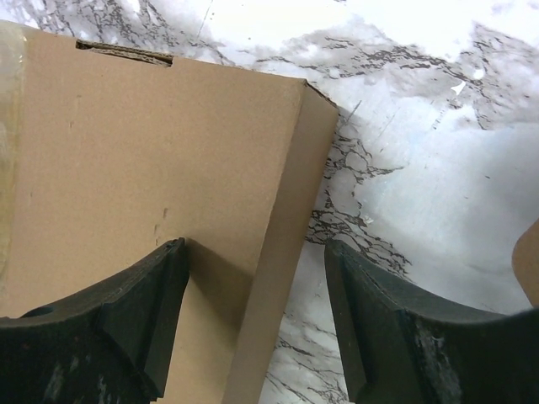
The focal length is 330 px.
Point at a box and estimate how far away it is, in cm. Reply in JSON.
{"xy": [146, 149], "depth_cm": 14.7}
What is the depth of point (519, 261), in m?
0.11
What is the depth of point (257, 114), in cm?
12.6
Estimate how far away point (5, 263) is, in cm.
19.6
